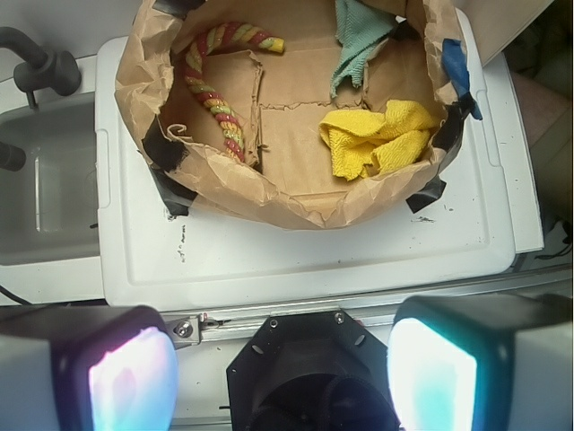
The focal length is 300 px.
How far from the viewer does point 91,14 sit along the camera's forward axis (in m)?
0.286

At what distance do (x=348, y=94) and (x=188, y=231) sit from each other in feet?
0.680

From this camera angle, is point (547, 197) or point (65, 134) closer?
point (547, 197)

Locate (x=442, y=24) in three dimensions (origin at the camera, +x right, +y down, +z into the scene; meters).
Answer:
(0.115, -0.131, 0.186)

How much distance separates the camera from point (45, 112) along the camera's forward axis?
35.4cm

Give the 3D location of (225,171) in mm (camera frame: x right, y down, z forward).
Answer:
(-27, -27, 169)

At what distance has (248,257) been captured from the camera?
28.4 cm

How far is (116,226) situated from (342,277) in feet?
0.759

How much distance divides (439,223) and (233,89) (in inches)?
9.53

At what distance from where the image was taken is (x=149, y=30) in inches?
7.53

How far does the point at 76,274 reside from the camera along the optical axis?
32.7 centimetres

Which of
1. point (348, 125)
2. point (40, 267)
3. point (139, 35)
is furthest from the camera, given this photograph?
point (40, 267)

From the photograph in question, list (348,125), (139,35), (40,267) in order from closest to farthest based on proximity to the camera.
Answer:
(139,35) → (348,125) → (40,267)

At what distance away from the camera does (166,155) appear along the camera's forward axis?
176mm

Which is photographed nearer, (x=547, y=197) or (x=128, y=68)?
(x=128, y=68)

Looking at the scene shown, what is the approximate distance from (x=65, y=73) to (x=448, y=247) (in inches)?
17.77

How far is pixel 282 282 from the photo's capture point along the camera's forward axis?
0.920ft

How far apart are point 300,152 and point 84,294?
0.285 m

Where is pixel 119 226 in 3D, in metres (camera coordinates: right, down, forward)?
(-0.156, 0.007, 0.297)

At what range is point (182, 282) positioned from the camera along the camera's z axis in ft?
0.938

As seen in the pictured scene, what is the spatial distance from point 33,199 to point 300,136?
0.366 metres

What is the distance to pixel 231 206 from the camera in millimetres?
183

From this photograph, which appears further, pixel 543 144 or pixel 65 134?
pixel 65 134
